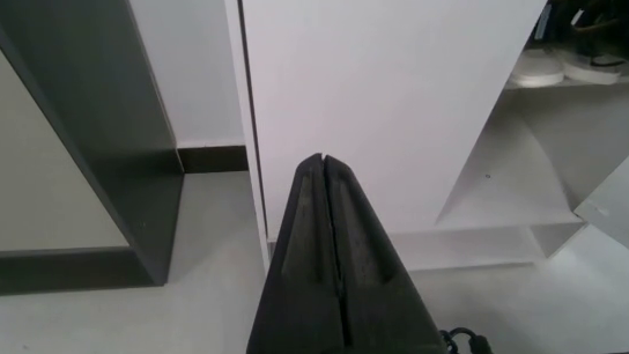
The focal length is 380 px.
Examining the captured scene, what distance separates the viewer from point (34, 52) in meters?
0.300

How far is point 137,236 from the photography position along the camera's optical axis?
1.623 ft

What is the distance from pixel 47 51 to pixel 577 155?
656 millimetres

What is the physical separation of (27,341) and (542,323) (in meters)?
0.784

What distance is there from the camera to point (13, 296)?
571 mm

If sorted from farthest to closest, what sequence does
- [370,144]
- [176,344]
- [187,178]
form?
[187,178]
[176,344]
[370,144]

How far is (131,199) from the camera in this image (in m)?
0.481

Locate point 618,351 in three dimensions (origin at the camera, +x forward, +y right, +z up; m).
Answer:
(0.578, 0.449, -0.258)

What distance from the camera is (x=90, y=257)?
590mm

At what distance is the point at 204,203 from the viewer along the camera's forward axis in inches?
27.87

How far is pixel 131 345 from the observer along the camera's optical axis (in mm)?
536

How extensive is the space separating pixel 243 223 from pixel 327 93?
40.2 cm

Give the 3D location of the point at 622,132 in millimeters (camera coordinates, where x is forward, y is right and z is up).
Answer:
(483, 377, 54)

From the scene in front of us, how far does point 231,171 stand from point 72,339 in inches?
15.36

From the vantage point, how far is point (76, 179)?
0.388 m

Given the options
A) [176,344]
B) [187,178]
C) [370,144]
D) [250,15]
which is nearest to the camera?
[250,15]

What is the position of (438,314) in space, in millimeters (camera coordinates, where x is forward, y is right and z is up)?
(600, 195, -216)

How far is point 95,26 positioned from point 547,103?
0.644 m

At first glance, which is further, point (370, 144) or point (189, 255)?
point (189, 255)

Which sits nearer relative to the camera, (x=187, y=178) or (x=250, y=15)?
(x=250, y=15)

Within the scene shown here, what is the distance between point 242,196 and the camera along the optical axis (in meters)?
0.722

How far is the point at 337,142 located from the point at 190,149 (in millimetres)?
412
